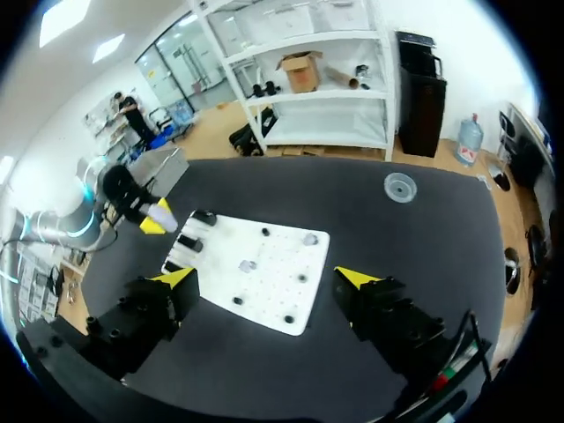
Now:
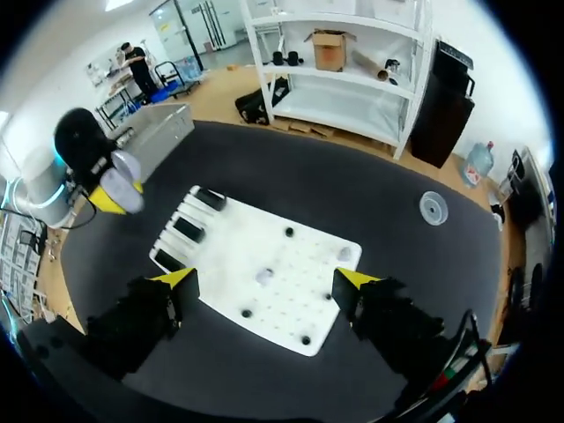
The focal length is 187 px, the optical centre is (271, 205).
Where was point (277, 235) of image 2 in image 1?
[257, 236]
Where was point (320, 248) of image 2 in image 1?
[292, 240]
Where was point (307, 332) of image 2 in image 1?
[290, 313]
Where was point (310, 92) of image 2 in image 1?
[296, 116]
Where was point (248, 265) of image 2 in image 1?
[237, 263]
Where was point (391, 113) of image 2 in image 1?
[375, 118]
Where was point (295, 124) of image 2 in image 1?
[287, 150]
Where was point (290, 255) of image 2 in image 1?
[268, 249]
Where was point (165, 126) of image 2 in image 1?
[164, 167]
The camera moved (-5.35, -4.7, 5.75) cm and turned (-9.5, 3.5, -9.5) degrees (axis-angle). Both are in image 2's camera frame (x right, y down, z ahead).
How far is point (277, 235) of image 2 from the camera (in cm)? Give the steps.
Match in image 1: (257, 236)
Lens distortion: small
With the camera's turn undone = (257, 236) rotated by (9.5, -3.5, 9.5) degrees = (243, 201)
Parallax in x = 243 - 277 = -34 px
Pixels from centre = 243 - 271 = -28 px
Depth = (focal length * move right - pixels from centre * move ahead) / parallax = (187 * (-5.35) - (-28) * 5.75) / (-34) = (-1000.45 - (-161)) / (-34) = -839.45 / (-34) = 24.7 cm
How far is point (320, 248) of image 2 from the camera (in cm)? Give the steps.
Match in image 1: (292, 240)
Lens distortion: small
With the camera's turn undone = (292, 240) rotated by (9.5, -3.5, 9.5) degrees = (277, 211)
Parallax in x = 277 - 320 = -43 px
Pixels from centre = 277 - 271 = 6 px
Depth = (focal length * move right - pixels from centre * move ahead) / parallax = (187 * (-5.35) - 6 * 5.75) / (-43) = (-1000.45 - 34.5) / (-43) = -1034.95 / (-43) = 24.1 cm
